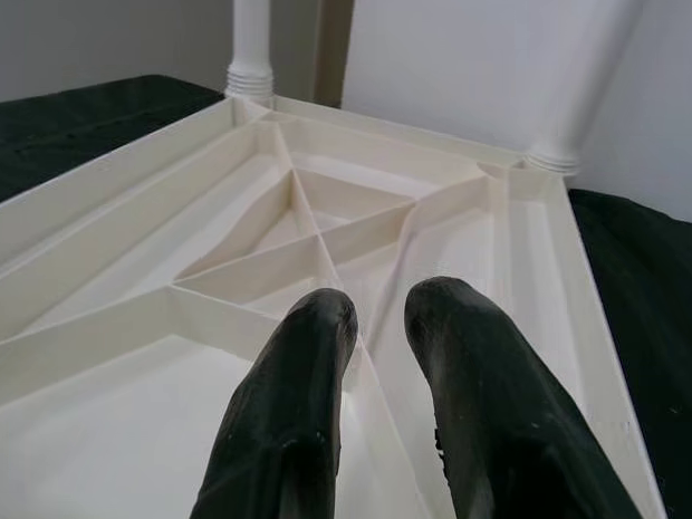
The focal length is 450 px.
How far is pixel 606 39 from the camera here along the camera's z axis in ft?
1.25

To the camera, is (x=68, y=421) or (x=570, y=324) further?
(x=570, y=324)

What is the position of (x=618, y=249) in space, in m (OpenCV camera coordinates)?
(0.216, -0.008, 0.358)

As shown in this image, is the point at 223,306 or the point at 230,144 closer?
the point at 223,306

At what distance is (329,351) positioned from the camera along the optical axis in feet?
0.24

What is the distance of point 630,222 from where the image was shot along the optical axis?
1.298 feet

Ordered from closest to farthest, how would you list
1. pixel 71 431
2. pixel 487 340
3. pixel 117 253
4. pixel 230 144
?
pixel 487 340, pixel 71 431, pixel 117 253, pixel 230 144

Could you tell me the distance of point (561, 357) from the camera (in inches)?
8.32

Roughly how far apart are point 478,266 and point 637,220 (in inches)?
8.90

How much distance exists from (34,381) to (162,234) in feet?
0.35

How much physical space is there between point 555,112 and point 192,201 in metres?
0.34

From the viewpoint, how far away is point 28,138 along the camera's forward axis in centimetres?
37.8

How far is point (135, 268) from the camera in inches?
8.82

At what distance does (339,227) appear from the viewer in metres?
0.24

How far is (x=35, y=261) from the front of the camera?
0.625 feet

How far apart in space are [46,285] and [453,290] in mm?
185

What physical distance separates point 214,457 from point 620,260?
1.172 ft

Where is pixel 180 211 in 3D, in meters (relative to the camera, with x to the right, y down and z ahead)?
(-0.101, -0.029, 0.275)

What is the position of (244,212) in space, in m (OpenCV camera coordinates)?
(-0.061, -0.028, 0.272)

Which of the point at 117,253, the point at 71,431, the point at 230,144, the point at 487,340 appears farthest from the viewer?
the point at 230,144

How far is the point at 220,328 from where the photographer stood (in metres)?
0.18

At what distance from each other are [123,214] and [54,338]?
92 millimetres
